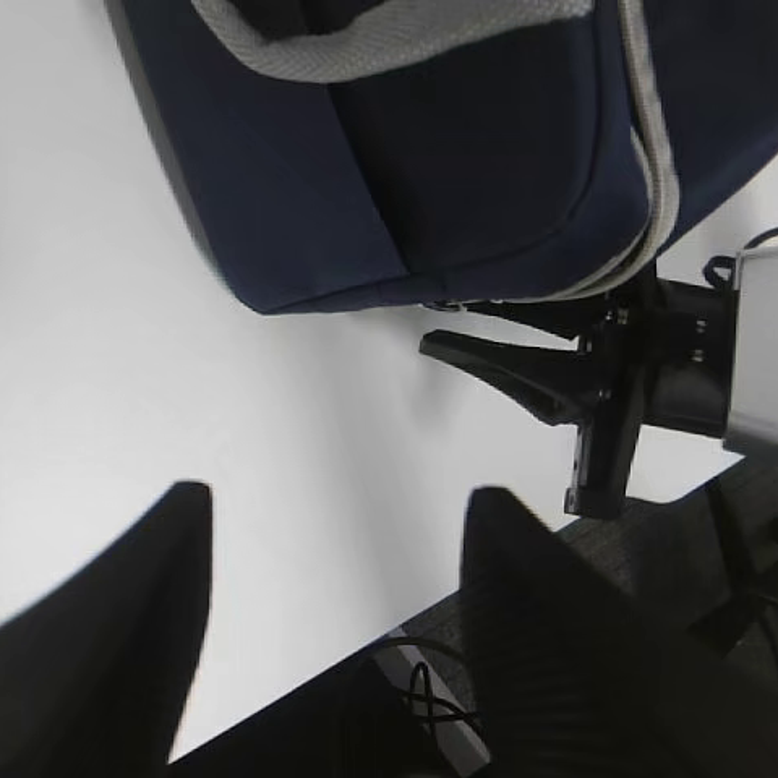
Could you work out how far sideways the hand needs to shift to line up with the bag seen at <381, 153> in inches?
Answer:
0.4 right
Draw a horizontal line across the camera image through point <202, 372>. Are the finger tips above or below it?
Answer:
below
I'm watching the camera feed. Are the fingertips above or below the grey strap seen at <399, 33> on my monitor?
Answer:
below
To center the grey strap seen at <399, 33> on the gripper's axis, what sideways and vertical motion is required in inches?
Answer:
0.5 right and 3.0 up
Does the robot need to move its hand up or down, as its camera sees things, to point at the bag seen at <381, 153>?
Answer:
up
